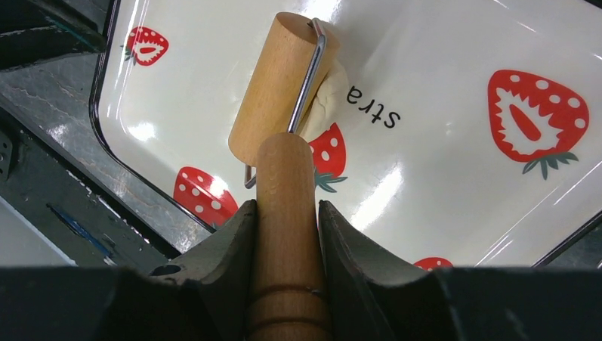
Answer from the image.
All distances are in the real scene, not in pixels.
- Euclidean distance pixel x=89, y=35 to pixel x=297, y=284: 254 mm
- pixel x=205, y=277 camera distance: 66 mm
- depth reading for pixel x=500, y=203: 212 mm
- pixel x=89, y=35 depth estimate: 243 mm
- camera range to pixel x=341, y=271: 77 mm
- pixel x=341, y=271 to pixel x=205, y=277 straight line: 31 mm
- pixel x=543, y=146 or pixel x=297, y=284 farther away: pixel x=543, y=146
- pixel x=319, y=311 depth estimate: 97 mm
